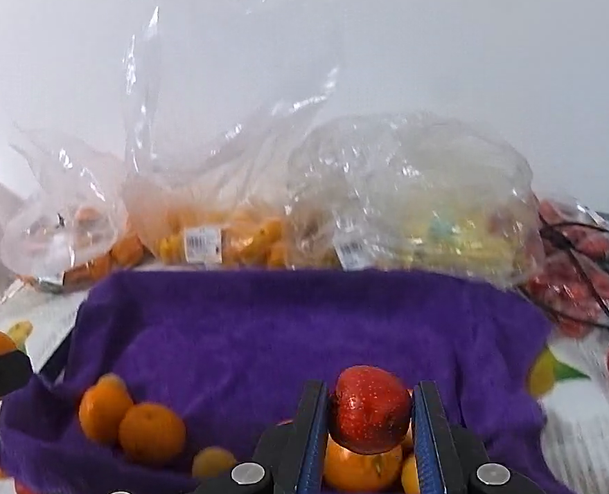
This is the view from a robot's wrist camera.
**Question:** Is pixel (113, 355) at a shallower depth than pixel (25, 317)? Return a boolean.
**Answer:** True

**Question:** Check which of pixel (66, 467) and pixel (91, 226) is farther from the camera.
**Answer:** Pixel (91, 226).

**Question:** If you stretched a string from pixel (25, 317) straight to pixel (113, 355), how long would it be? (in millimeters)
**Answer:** 182 millimeters.

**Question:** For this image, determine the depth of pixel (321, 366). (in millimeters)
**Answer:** 298 millimeters.

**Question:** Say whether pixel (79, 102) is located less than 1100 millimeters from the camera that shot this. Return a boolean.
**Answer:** True

